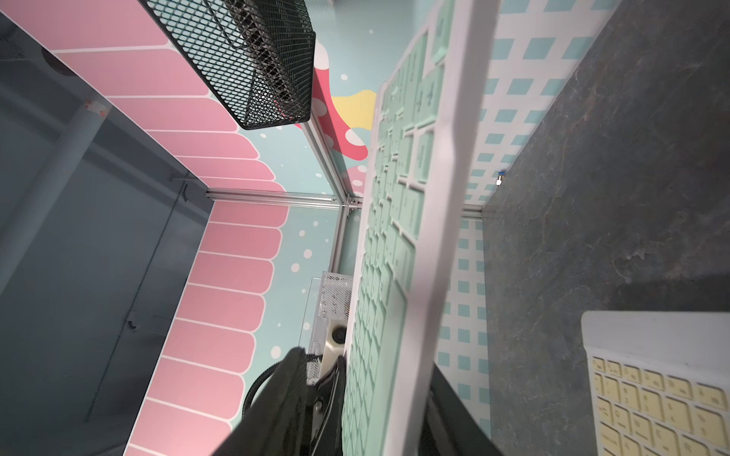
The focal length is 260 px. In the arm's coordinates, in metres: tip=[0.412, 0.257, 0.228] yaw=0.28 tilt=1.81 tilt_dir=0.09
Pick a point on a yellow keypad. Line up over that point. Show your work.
Yellow keypad: at (652, 394)
Going straight down, the gripper lands: right of the picture
Gap right in the picture ~ 0.106 m (measured in the arm's xy plane; from this camera angle, the point appears left of the landing spot)
Gap up in the picture ~ 0.076 m
Picture right, in the arm's axes = (cos(yaw), sin(yaw)) = (cos(0.28), sin(0.28)) = (0.961, 0.276)
Picture up, in the arm's axes = (-sin(yaw), cos(yaw)) = (-0.276, 0.961)
Move = gap right * picture right + gap up * picture up = 0.106 * (0.961, 0.276) + 0.076 * (-0.276, 0.961) = (0.081, 0.102) m
Target = tip + move = (0.412, 0.257) + (0.081, 0.102) = (0.493, 0.359) m
Length of the move = sqrt(0.081**2 + 0.102**2) = 0.130 m
Already lined up (within 0.02 m)? 0.130 >= 0.02, so no
